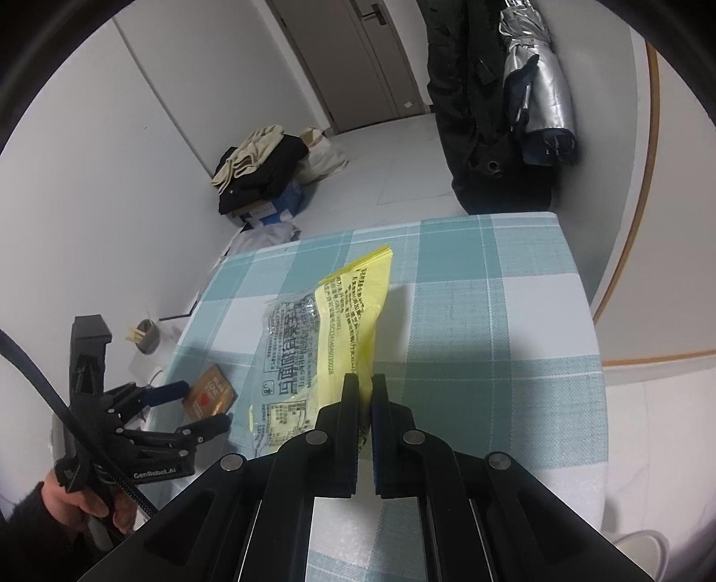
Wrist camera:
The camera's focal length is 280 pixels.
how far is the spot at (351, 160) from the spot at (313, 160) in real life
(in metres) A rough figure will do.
0.3
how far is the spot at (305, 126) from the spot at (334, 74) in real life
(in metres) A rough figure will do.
0.5
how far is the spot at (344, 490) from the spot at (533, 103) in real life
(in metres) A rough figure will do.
0.3
